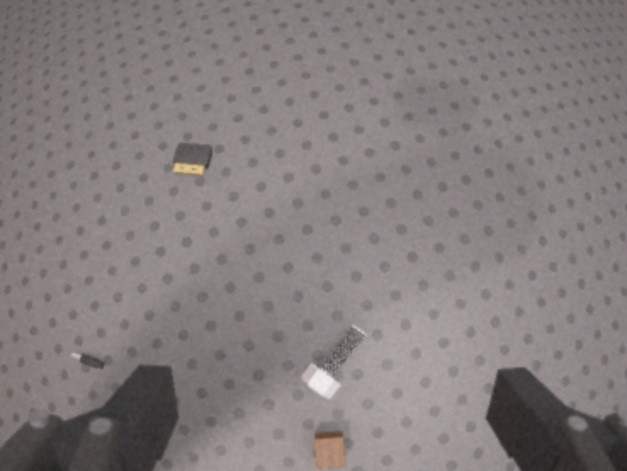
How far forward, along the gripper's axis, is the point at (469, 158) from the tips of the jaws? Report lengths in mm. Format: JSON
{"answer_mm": 290}
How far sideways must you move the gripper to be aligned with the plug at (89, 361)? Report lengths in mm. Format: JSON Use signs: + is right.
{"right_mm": -199}
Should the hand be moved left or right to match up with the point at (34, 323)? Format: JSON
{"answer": "left"}
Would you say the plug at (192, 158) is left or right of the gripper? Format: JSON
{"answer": "left"}
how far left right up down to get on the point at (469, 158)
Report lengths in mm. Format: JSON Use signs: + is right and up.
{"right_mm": 146, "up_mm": 59}
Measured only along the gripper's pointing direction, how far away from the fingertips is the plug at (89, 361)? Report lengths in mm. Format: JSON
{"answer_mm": 207}
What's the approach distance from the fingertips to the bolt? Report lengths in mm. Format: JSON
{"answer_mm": 184}
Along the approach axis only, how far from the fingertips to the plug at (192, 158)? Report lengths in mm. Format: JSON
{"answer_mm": 289}
